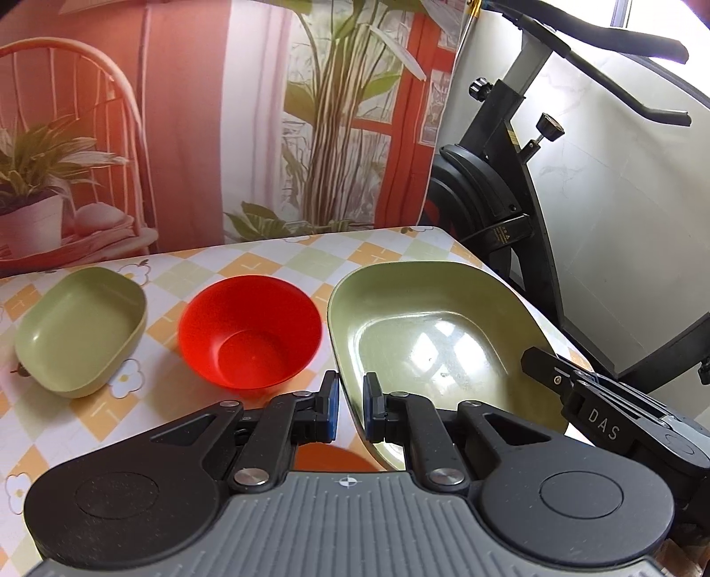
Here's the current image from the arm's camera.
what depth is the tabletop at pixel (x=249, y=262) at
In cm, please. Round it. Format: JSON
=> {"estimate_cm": 39}
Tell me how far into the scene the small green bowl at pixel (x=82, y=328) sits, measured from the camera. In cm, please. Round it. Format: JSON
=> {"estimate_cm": 27}
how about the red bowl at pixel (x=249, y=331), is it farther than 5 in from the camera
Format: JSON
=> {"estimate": true}
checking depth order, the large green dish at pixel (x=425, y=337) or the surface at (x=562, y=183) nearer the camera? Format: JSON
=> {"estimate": "large green dish at pixel (x=425, y=337)"}
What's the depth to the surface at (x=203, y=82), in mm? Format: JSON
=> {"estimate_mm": 341}
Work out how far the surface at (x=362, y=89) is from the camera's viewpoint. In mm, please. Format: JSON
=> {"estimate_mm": 451}
